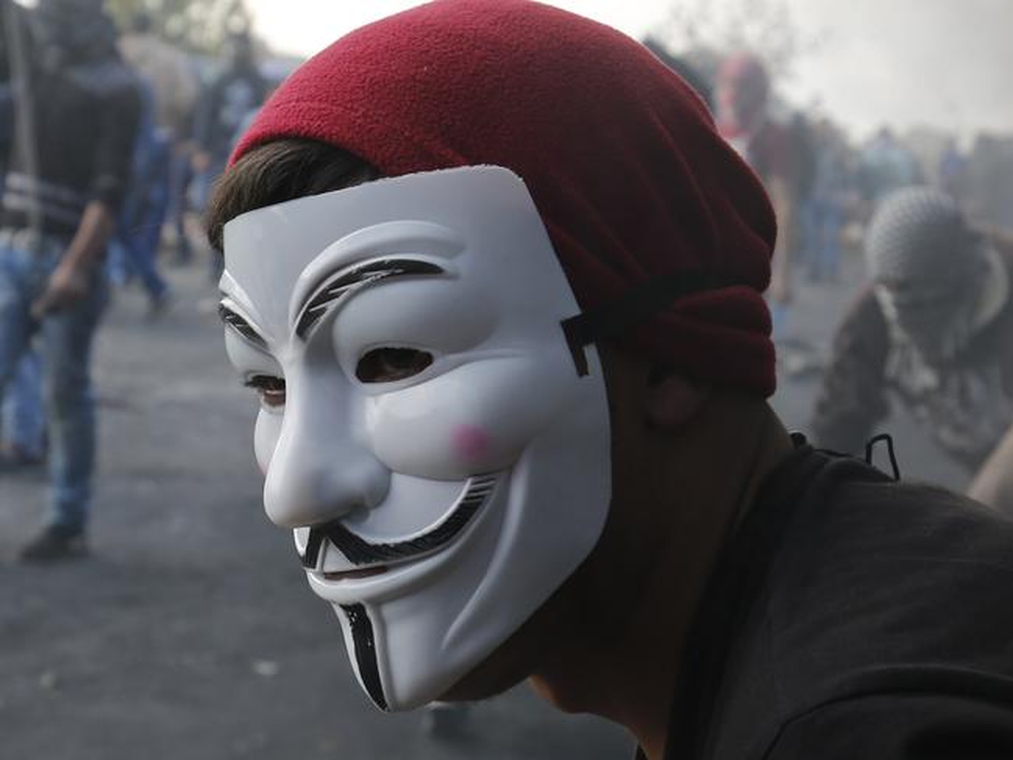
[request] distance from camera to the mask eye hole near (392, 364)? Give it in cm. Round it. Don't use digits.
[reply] seventy-eight centimetres
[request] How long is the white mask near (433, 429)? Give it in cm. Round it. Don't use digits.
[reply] nineteen centimetres
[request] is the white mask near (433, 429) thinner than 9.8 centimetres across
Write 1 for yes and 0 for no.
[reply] 0
